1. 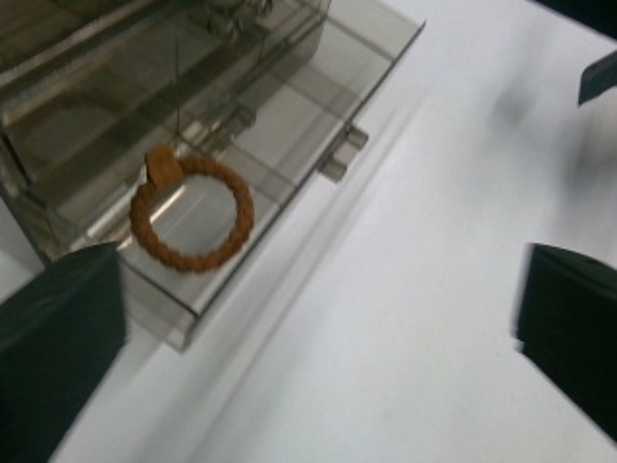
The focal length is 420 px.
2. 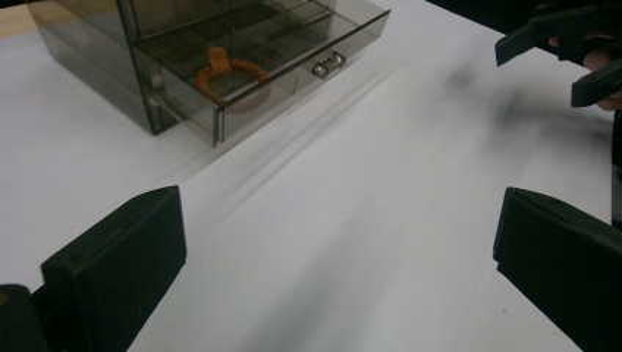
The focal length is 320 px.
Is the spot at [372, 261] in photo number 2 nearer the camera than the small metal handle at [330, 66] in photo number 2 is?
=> yep
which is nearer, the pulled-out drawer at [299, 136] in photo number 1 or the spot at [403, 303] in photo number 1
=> spot at [403, 303] in photo number 1
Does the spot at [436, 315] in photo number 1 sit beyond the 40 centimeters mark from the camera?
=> nope
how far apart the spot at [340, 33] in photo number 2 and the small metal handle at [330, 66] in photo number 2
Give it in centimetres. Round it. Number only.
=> 12
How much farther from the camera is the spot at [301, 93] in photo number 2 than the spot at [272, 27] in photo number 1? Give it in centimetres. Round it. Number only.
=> 8
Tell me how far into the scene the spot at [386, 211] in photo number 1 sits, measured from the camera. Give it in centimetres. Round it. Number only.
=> 25
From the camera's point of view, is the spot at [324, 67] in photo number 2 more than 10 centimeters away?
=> yep
